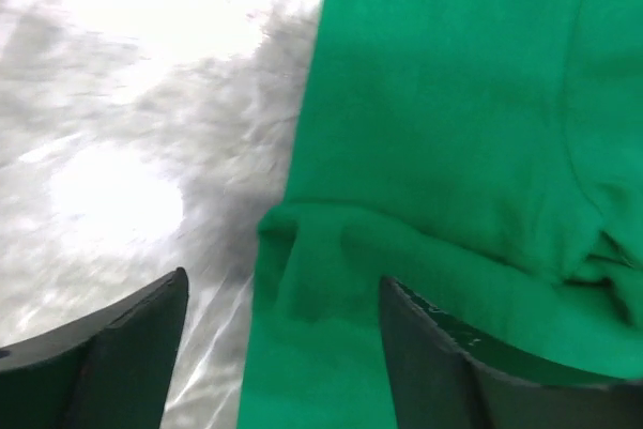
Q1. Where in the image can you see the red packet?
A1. Not found.

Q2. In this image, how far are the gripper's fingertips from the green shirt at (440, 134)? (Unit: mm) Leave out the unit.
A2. 86

